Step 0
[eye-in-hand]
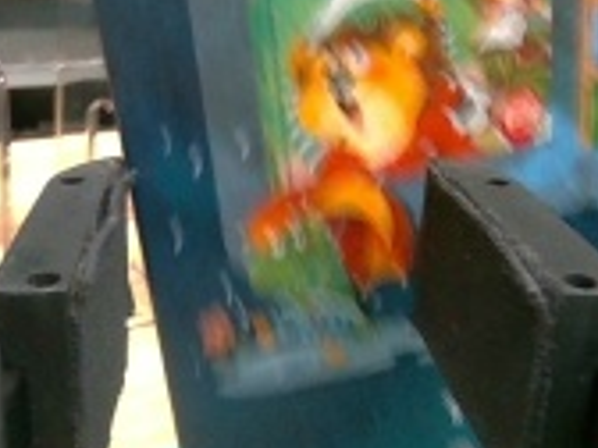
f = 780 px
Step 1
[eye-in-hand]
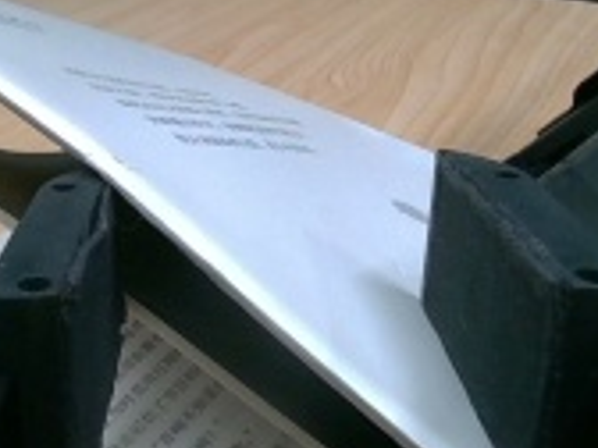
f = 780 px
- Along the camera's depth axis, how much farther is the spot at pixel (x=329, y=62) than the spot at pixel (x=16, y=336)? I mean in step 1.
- It's 34.8 cm deeper.
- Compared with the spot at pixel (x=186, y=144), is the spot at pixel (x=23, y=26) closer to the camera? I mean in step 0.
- No
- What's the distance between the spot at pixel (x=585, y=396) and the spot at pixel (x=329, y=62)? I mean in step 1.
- About 35.8 cm.
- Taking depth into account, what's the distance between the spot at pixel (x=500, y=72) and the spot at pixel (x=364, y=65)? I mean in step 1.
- Approximately 6.7 cm.
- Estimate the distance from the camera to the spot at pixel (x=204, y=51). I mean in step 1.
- It's roughly 43.0 cm from the lens.
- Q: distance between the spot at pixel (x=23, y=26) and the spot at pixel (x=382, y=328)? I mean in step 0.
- About 32.3 cm, straight-line.
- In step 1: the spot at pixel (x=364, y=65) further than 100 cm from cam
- No
